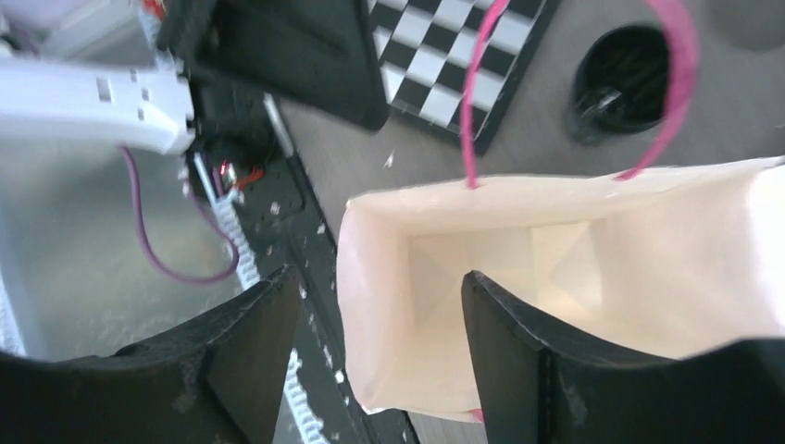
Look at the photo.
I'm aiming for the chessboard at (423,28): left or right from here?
right
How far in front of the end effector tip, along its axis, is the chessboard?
39.5cm
